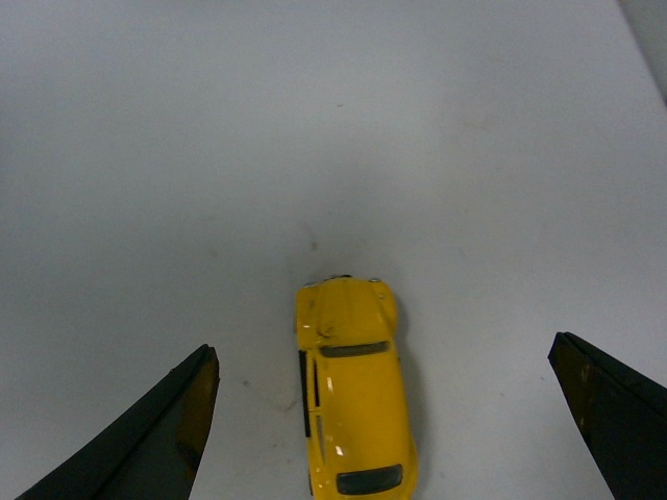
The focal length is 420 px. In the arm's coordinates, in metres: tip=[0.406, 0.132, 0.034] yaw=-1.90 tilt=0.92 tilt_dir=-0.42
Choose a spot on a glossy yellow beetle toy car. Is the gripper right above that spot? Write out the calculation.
Glossy yellow beetle toy car: at (362, 452)
Going straight down, the gripper lands at: (330, 378)
Gap right in the picture: about 0.013 m
Gap up in the picture: about -0.027 m
Picture right, in the arm's axes = (cos(yaw), sin(yaw)) = (cos(-1.90), sin(-1.90)) = (-0.323, -0.946)
Picture up, in the arm's axes = (-sin(yaw), cos(yaw)) = (0.946, -0.323)
Move = gap right * picture right + gap up * picture up = 0.013 * (-0.323, -0.946) + (-0.027) * (0.946, -0.323) = (-0.030, -0.004) m
Target = tip + move = (0.406, 0.132) + (-0.030, -0.004) = (0.376, 0.128) m
Length of the move = sqrt((-0.030)^2 + (-0.004)^2) = 0.030 m
Lined up (within 0.02 m)? 0.030 >= 0.02, so no
